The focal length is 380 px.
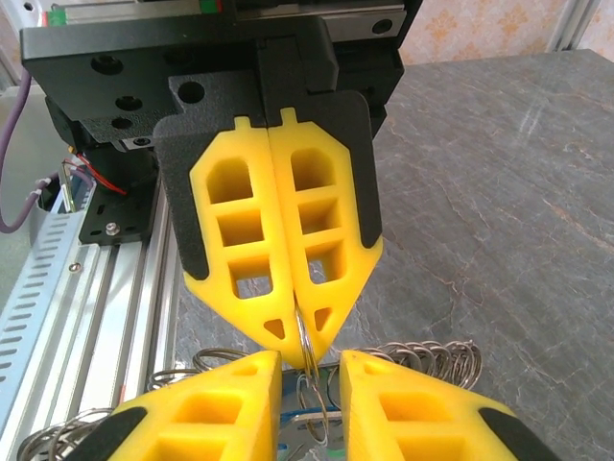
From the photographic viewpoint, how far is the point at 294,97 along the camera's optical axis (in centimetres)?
9.2

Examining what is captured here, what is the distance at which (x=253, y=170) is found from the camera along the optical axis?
0.295 ft

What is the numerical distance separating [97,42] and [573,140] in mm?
562

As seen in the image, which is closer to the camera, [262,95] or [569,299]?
[262,95]

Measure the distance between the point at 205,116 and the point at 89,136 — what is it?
1.068 ft

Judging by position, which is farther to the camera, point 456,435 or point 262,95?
point 262,95

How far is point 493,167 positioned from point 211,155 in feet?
1.43

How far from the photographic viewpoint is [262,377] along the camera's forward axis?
2.97 inches

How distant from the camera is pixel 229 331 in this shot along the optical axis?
1.007 feet

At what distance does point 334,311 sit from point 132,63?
7.9cm

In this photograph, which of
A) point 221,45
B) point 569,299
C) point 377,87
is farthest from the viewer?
point 569,299

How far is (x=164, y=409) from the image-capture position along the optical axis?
6.4 centimetres

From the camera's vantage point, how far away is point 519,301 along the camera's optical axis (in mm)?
320

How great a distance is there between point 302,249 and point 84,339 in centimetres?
29.3

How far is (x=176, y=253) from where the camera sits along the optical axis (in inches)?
14.57

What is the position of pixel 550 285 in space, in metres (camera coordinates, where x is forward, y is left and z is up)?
(0.331, -0.213, -0.052)

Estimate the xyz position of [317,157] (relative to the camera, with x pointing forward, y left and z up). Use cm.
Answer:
(9.7, -0.2, 1.8)

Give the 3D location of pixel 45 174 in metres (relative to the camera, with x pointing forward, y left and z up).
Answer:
(0.464, 0.331, 0.066)

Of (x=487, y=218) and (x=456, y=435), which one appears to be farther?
(x=487, y=218)

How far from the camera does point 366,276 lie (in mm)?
100

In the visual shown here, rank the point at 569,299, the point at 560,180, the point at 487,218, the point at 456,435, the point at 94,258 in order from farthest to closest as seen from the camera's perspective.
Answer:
the point at 560,180 → the point at 487,218 → the point at 94,258 → the point at 569,299 → the point at 456,435

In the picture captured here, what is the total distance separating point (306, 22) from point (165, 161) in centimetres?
4.9

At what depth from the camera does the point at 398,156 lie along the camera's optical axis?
46.7 cm
